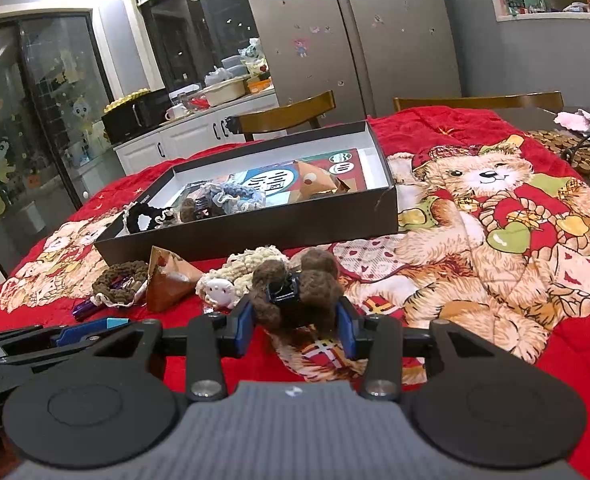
Operator: Need depth of the spot at pixel (322, 177) from the camera.
Robot: 25.6 cm
Operator: Estimate the camera's range to the spot at pixel (246, 441).
Robot: 4.3 cm
Operator: What distance is the spot at pixel (269, 78) from the camera at?
Robot: 169.9 cm
